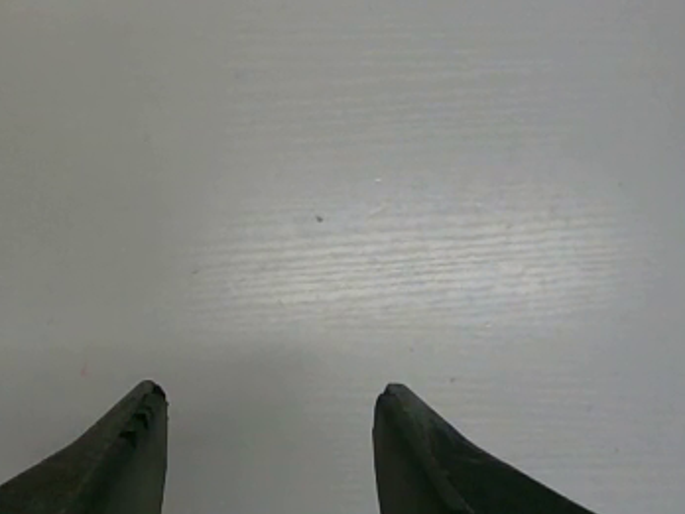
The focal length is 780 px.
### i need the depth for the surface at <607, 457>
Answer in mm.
Somewhere near 318 millimetres.

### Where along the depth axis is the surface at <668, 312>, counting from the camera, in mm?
327 millimetres, roughly.

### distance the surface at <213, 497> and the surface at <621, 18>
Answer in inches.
Roughly 10.3 inches.

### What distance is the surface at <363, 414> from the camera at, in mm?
About 309 millimetres.

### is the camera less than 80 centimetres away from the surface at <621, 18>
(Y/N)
Y.

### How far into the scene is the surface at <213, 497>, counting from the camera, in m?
That's 0.300 metres.

